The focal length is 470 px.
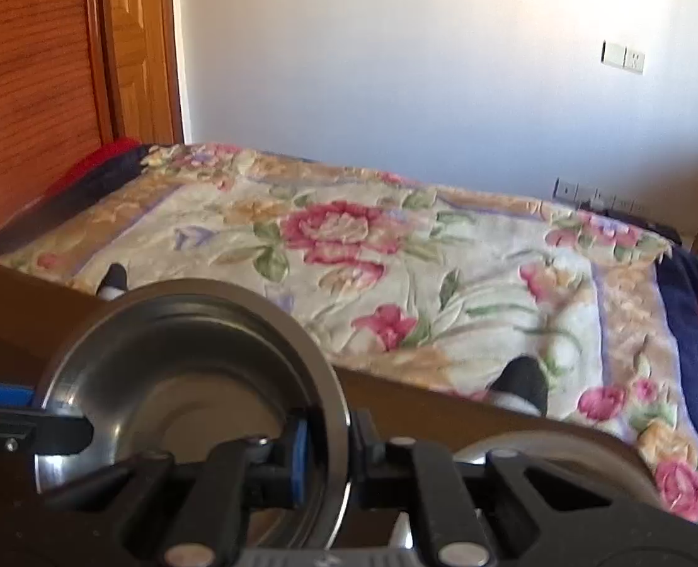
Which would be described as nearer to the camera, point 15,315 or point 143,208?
point 15,315

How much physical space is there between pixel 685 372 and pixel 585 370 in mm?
218

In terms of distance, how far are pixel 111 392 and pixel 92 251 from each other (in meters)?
0.812

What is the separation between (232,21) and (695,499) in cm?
222.0

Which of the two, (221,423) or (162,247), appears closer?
(221,423)

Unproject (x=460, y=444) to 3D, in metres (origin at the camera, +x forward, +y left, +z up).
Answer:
(0.239, -0.061, -0.087)

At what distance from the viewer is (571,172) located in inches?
66.16

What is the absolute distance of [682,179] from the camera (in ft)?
4.884

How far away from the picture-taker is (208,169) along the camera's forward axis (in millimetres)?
1201

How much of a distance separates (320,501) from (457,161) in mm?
1855

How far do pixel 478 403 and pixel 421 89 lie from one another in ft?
5.601

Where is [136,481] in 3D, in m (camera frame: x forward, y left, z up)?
(0.075, 0.039, -0.036)

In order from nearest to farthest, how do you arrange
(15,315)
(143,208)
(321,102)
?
(15,315) → (143,208) → (321,102)

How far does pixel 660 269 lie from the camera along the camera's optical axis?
88.4cm

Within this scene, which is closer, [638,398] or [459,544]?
[459,544]

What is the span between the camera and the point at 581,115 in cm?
155.0

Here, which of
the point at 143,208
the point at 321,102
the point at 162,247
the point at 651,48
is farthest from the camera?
the point at 321,102

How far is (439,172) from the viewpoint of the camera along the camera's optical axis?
6.189ft

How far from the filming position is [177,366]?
0.545 ft

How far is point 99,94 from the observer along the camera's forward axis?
1.049m

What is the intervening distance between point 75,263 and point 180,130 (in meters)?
1.544

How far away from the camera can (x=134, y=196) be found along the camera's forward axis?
1029mm

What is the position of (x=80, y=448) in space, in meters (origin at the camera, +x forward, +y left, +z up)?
(0.143, 0.098, -0.059)
